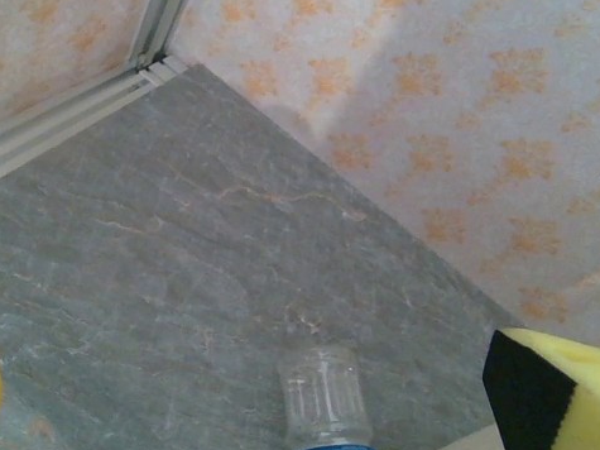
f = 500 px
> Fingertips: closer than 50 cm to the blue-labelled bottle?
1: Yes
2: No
1
